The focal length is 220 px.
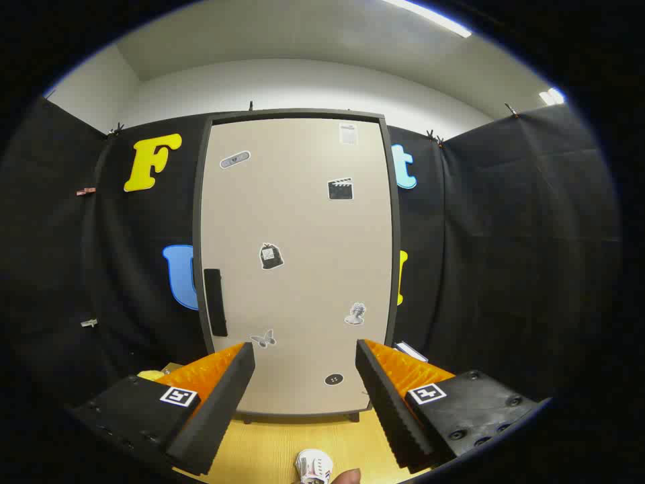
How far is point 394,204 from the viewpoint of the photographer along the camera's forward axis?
15.31 inches

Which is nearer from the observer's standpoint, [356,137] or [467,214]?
[356,137]

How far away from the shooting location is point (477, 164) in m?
0.79

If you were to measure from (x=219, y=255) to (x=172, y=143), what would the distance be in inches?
31.48

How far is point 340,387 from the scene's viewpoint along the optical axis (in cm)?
39.8

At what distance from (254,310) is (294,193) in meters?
0.25

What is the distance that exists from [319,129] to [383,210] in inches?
8.52

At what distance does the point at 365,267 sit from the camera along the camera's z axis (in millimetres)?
389

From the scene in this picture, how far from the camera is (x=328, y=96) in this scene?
3.283 feet

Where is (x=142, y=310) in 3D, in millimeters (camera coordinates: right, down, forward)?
(-772, 335, 667)

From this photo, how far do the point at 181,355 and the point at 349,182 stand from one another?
1025mm

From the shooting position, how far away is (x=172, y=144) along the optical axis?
2.354 feet

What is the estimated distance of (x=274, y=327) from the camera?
0.38 meters

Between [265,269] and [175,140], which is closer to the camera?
[265,269]

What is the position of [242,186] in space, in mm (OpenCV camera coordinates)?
(-143, -116, 368)

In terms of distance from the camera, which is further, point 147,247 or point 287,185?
point 147,247

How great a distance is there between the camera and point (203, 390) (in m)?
0.07

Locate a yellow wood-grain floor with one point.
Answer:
[267, 447]
